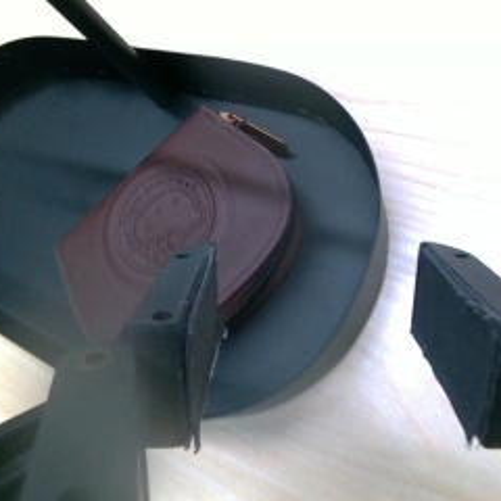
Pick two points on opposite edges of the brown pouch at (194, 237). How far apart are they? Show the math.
Real span ~ 10.4 cm
Endpoints: (88, 337), (275, 161)
Span in pixels = sqrt((275 - 88)**2 + (337 - 161)**2) = 257 px
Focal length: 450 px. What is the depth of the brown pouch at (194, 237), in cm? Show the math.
Depth = focal length * real span / span in pixels = 450 * 10.4 / 257 = 18.2 cm
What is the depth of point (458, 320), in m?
0.086
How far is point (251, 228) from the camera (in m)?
0.177
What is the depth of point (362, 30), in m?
0.223
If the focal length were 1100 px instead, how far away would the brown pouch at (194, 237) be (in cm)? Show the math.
Depth = focal length * real span / span in pixels = 1100 * 10.4 / 257 = 44.5 cm
